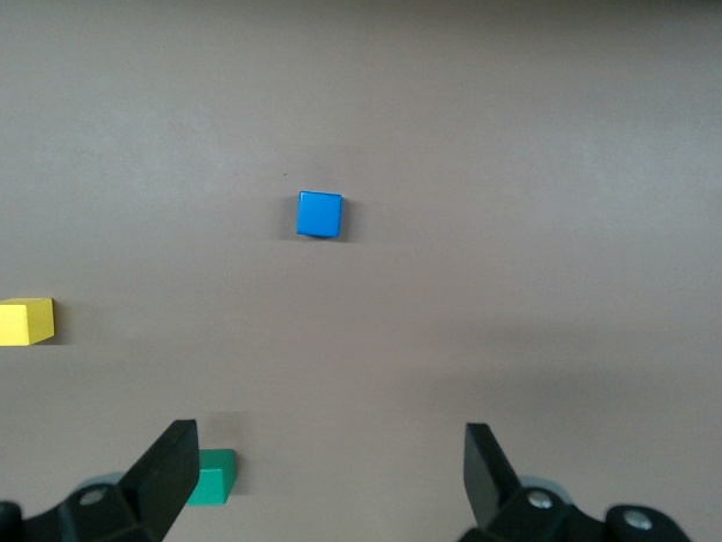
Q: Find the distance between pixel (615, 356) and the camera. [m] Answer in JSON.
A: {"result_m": 0.610}
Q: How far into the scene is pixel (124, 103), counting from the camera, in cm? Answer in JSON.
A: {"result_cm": 55.7}
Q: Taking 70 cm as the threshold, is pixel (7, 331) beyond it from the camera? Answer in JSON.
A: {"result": false}
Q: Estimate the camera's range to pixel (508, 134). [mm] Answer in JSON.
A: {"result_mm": 572}
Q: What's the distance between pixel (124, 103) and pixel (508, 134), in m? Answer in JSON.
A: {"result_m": 0.479}
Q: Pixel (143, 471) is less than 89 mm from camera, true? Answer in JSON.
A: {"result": false}
